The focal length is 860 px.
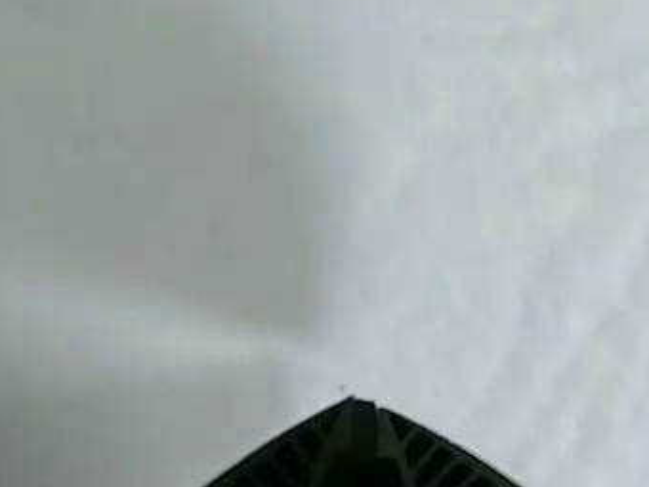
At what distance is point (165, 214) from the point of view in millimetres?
126

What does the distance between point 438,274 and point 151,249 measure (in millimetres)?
42

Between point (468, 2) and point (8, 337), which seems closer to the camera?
point (468, 2)

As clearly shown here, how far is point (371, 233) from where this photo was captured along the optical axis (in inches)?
4.90

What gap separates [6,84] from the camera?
12.0 centimetres

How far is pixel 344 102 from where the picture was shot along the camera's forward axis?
0.117 m

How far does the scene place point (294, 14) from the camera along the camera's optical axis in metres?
0.113

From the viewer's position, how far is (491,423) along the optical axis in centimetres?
13.6

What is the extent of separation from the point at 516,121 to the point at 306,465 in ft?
0.176

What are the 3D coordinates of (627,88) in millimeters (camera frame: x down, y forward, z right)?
(-21, 113, 40)

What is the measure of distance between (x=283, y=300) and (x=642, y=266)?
0.054m

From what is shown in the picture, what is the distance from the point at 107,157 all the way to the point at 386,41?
4.1cm

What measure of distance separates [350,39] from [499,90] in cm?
2.1

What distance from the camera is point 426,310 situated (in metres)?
0.129

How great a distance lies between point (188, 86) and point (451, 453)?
0.060 meters

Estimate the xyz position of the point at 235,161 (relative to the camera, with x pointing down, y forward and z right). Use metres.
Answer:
(-0.011, 0.122, -0.012)

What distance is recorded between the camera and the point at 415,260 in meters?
0.126

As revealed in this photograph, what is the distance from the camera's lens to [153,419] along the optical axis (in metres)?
0.141

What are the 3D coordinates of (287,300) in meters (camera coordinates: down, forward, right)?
(0.009, 0.130, -0.006)

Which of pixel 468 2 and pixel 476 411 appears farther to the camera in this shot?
pixel 476 411
